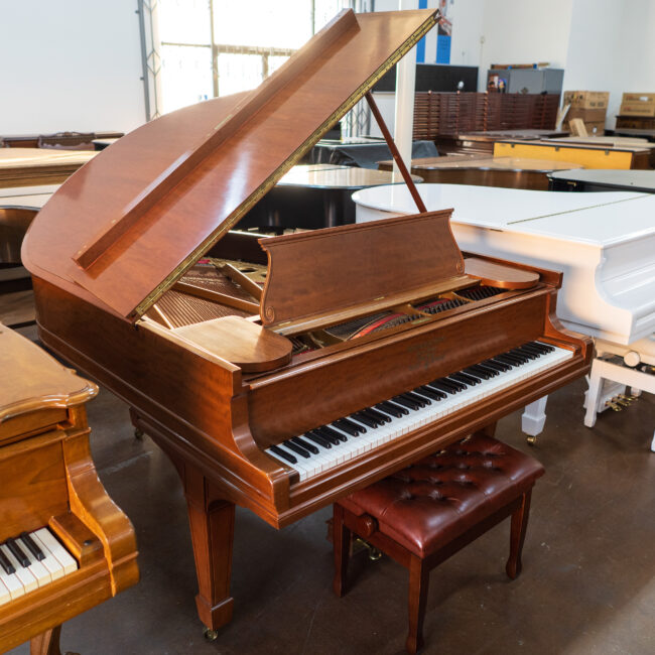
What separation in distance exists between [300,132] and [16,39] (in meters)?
7.26

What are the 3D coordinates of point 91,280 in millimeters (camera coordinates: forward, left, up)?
(1719, 642, 127)

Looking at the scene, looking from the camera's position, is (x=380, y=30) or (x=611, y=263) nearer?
(x=380, y=30)

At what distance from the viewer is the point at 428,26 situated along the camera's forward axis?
1.90 m

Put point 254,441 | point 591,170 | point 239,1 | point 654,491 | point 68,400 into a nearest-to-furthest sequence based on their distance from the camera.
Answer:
point 68,400 → point 254,441 → point 654,491 → point 591,170 → point 239,1

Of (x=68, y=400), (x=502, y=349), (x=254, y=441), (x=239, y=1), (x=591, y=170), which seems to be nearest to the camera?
(x=68, y=400)

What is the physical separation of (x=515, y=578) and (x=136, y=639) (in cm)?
131

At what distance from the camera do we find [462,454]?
2111 mm

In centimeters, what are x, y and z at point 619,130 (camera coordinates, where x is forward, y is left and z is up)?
(1223, -564, 381)

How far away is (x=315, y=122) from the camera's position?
1743 mm

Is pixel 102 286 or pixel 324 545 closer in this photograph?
pixel 102 286

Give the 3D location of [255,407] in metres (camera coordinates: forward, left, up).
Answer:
(1.63, 0.19, -0.21)

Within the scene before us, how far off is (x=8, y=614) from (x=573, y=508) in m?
2.26

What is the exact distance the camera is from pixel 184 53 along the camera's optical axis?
921 cm

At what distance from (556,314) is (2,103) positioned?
7.26 metres

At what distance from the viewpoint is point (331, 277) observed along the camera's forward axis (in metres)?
1.95

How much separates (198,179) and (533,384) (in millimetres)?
1299

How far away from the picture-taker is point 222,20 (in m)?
9.52

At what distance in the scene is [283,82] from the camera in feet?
6.24

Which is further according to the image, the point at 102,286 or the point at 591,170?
the point at 591,170

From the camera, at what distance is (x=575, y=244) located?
256 cm

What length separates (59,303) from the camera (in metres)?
2.37

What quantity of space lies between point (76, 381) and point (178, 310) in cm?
91
